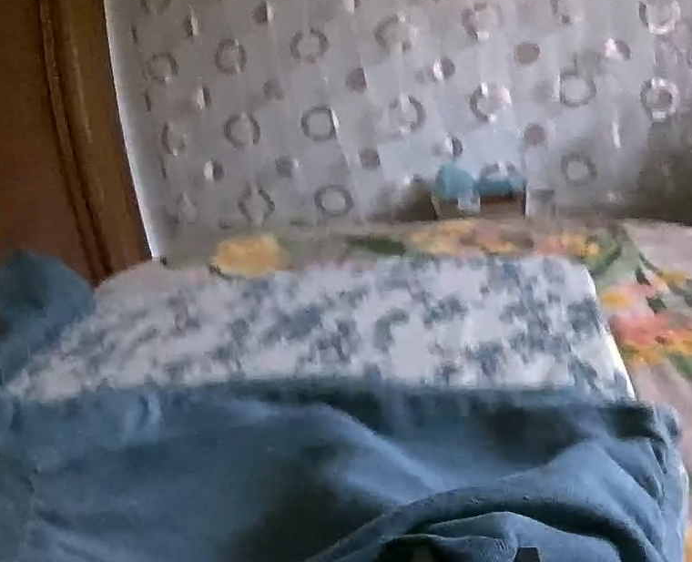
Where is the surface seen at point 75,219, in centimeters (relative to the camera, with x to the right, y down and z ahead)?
(-71.8, -20.0, 138.5)

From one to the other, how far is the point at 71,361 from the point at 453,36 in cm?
177.0

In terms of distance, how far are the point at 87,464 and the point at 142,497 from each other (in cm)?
5.2

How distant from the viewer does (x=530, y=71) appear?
6.046 ft

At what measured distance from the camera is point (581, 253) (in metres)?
1.167

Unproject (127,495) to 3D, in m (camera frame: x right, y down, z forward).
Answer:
(-0.115, 0.099, 0.261)

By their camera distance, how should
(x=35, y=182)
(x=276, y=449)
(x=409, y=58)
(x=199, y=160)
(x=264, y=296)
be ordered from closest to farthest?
(x=276, y=449) → (x=264, y=296) → (x=35, y=182) → (x=409, y=58) → (x=199, y=160)

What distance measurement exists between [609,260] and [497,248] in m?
0.252

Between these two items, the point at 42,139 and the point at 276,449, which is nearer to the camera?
the point at 276,449

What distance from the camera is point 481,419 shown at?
0.879ft

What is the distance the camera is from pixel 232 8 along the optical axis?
2005mm

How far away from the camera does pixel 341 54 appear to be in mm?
1988

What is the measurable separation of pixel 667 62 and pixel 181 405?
195.9 cm

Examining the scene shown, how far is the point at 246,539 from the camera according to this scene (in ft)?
0.728

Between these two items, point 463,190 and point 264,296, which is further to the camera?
point 463,190

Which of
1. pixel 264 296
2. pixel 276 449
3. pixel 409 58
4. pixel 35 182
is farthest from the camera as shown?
pixel 409 58

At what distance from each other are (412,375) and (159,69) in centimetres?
221.1

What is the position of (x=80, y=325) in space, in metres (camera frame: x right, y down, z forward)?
(-0.291, 0.031, 0.574)

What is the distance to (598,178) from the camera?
187.9 centimetres

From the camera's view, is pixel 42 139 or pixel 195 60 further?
pixel 195 60

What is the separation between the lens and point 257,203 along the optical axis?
2281 millimetres

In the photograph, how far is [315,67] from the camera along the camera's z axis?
2.026 meters

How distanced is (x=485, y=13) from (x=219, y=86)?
3.321 ft
